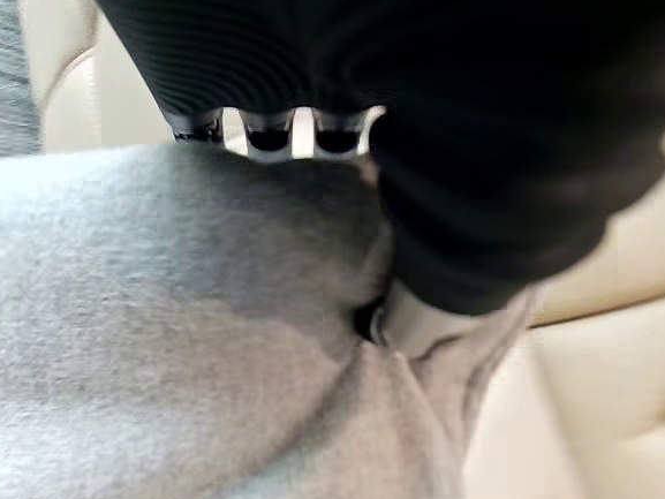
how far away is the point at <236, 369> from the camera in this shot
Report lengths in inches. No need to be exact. 3 in
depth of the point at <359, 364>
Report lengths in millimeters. 104 mm
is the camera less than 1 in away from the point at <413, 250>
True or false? False
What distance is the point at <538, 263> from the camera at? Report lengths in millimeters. 62 mm
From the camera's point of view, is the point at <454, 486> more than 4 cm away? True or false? True
